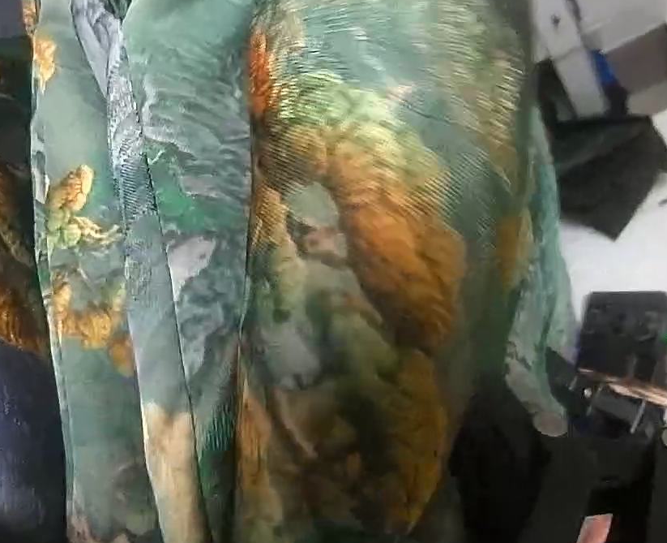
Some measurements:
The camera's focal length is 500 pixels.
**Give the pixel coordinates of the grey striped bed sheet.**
The camera can't see the grey striped bed sheet from here.

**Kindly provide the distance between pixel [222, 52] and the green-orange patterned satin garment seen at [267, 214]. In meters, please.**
0.033 metres

